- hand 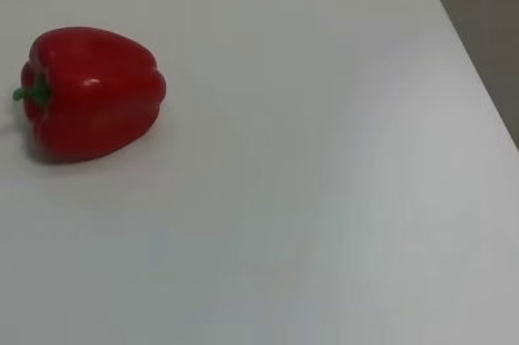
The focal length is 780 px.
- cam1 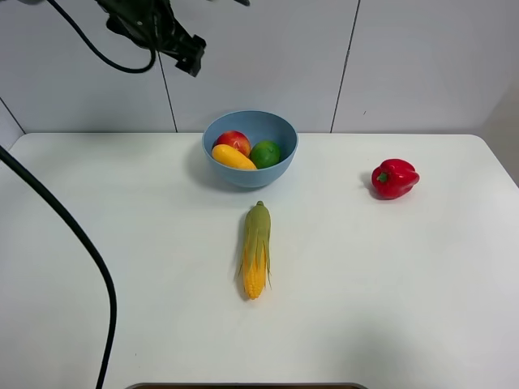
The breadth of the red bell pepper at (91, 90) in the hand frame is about 9.0 cm.
